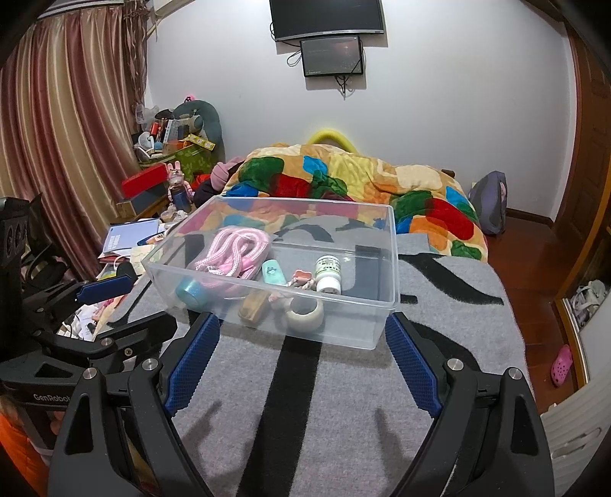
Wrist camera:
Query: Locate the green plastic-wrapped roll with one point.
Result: Can't see any green plastic-wrapped roll
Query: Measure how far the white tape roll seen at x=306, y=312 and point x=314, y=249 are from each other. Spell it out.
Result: Fifteen centimetres
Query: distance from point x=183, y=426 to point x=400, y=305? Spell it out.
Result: Twenty-five centimetres
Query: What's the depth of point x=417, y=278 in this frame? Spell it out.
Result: Twenty-seven centimetres
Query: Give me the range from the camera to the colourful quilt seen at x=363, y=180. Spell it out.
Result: Eighty centimetres
